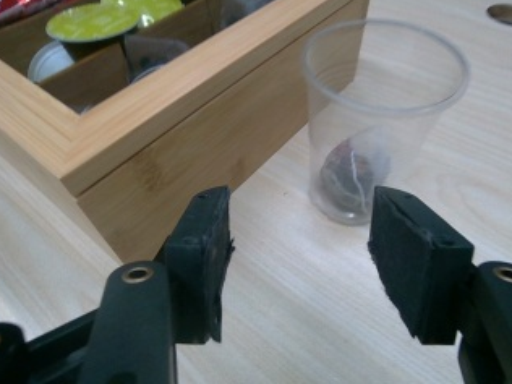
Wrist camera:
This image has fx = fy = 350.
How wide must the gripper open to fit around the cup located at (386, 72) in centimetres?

6.3

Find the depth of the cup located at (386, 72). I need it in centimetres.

18.4

